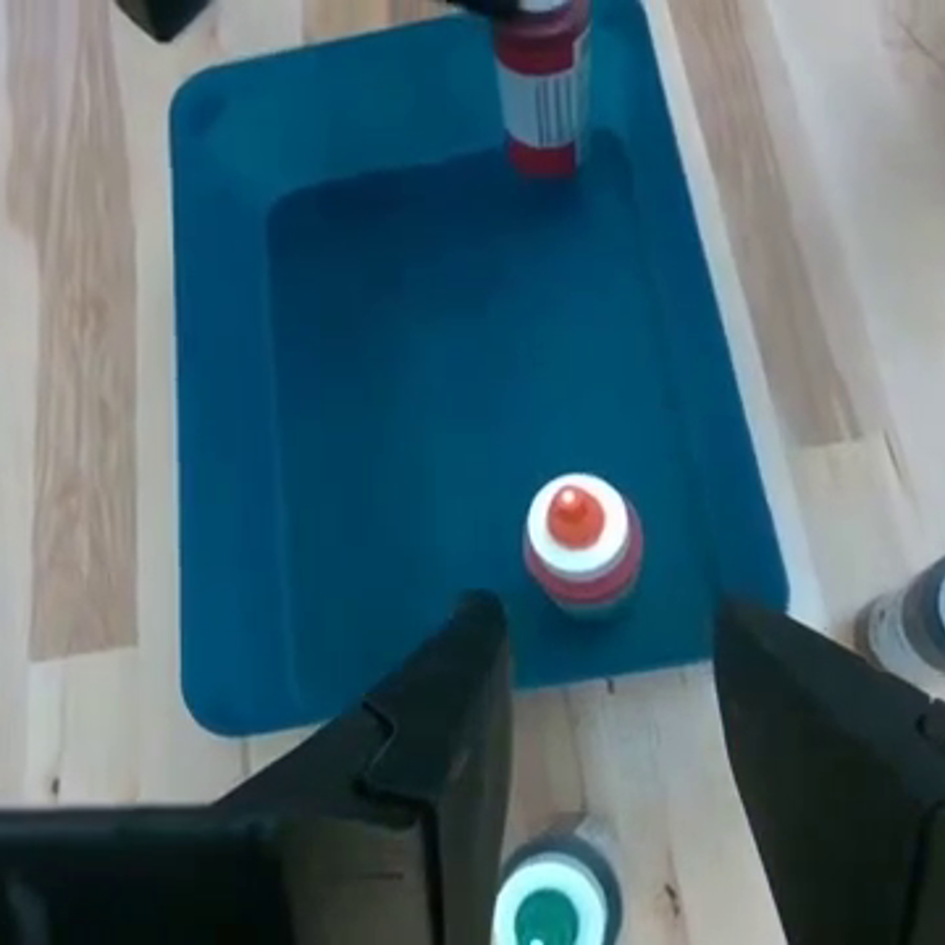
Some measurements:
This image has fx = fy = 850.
Query: Estimate the sideways and vertical offset of the red-capped bottle at (x=539, y=38) from the gripper's line of sight. Reply in plain English.
Result: I'd say 0.4 in left and 3.6 in up.
Query: how far away is the red-capped bottle at (x=539, y=38) from the camera in this shot
Reply in plain English.
Result: That's 10.7 in.
